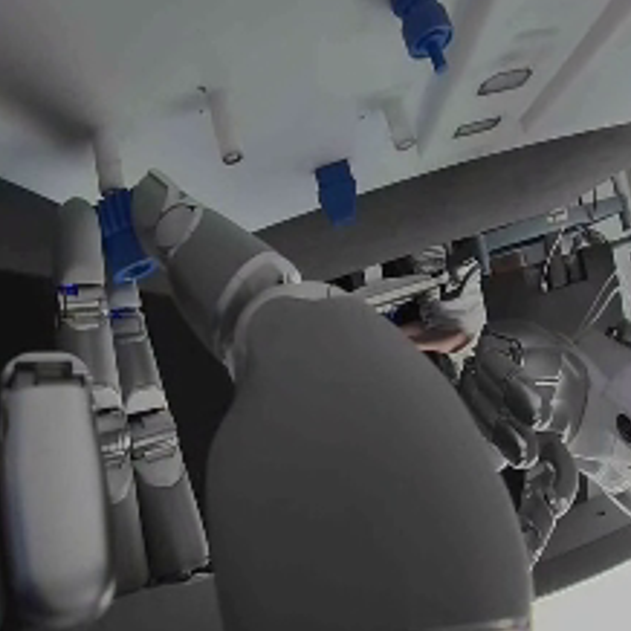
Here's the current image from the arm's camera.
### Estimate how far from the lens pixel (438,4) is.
9.6 cm, roughly.

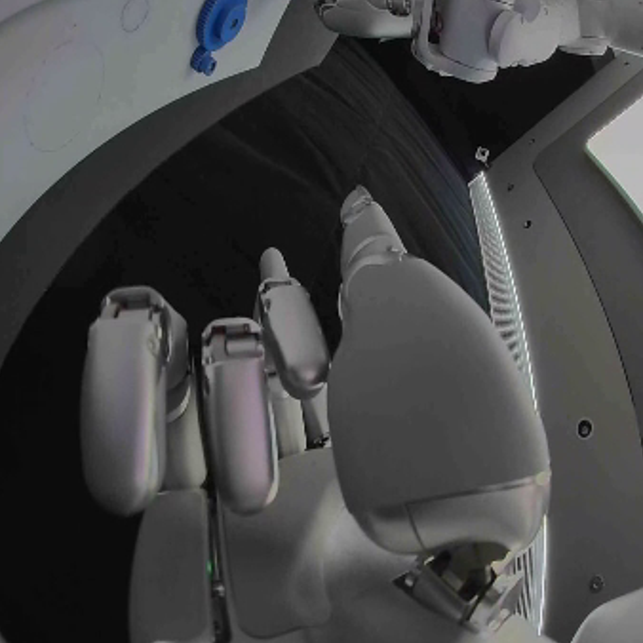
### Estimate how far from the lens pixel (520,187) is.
191.3 cm, roughly.

